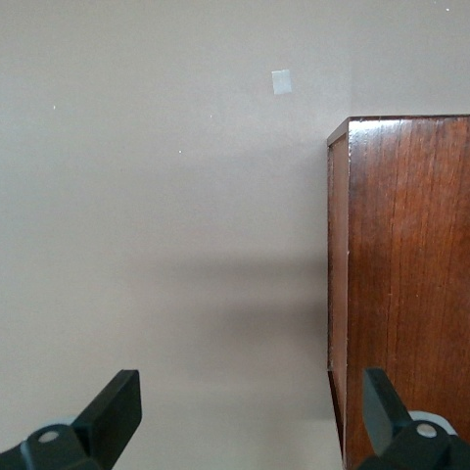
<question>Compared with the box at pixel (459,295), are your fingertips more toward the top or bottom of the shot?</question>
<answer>bottom</answer>
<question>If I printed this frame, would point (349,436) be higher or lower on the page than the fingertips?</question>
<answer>lower</answer>
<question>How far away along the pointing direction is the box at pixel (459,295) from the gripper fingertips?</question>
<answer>0.166 metres</answer>
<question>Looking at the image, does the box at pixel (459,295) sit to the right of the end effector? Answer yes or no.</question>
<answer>yes</answer>
